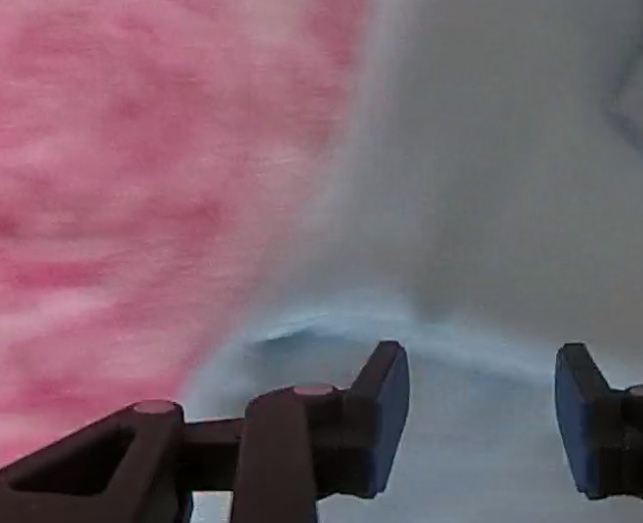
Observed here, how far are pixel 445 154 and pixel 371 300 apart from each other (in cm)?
5.5

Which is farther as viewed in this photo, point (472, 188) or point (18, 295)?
point (472, 188)

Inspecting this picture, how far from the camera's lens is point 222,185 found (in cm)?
20.9

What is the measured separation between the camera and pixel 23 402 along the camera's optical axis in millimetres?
179

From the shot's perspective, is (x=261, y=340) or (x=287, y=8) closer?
(x=261, y=340)

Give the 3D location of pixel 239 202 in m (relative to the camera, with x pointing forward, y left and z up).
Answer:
(0.209, 0.024, 0.017)

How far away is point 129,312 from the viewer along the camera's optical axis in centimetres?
19.2

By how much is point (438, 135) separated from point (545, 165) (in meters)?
0.037

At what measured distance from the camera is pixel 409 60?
0.741 feet

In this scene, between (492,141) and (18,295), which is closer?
(18,295)

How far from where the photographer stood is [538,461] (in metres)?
0.194

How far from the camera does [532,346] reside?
0.660 feet

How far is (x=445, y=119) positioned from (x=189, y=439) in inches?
5.97

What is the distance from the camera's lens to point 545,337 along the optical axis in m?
0.203

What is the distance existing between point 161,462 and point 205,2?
0.175 m

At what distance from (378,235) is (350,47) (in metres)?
0.069

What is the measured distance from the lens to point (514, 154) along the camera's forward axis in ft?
0.730

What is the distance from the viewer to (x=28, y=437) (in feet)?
0.578

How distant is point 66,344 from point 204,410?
0.136 ft

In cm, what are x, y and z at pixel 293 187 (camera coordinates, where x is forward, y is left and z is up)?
(21.4, 0.8, 2.1)

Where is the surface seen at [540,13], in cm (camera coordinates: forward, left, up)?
(24.3, -7.7, 9.0)
